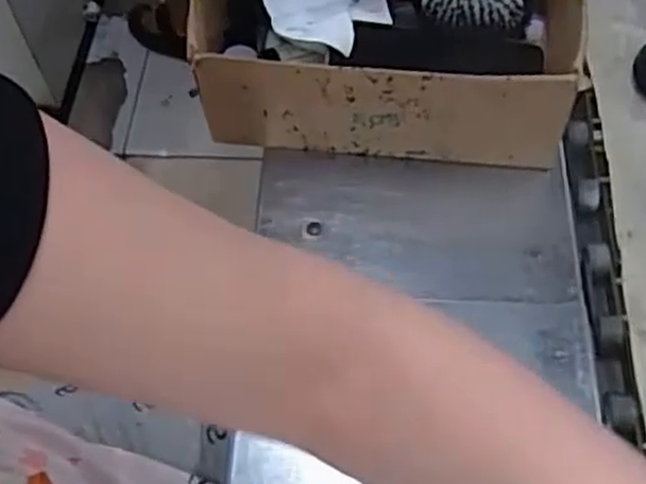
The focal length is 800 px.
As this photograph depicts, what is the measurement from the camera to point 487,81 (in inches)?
20.53

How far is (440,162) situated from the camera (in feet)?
2.01

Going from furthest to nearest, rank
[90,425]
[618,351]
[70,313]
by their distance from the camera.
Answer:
[618,351] → [90,425] → [70,313]

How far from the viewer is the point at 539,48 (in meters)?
0.60

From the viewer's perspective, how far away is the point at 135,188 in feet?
0.81

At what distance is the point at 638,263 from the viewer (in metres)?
0.60

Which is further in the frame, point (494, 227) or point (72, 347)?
point (494, 227)

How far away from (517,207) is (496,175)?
0.110 feet

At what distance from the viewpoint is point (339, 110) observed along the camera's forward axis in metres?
0.56

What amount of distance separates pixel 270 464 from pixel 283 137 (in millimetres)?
241

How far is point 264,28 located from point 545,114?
0.811 feet

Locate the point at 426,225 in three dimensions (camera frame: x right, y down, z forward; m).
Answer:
(0.076, -0.013, 0.597)

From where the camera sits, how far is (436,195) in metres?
0.61

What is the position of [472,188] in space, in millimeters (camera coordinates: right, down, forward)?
(112, -41, 608)

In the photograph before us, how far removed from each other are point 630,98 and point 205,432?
1.443 feet

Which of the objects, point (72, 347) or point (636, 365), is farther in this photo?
point (636, 365)

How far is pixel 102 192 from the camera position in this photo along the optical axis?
9.30 inches

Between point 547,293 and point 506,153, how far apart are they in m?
0.11

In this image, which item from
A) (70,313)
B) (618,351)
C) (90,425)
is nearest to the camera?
(70,313)

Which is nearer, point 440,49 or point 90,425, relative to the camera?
point 90,425

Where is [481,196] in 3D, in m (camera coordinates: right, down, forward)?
(0.118, -0.034, 0.602)

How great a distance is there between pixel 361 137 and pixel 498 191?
10.9cm

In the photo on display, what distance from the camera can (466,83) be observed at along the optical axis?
1.720 ft
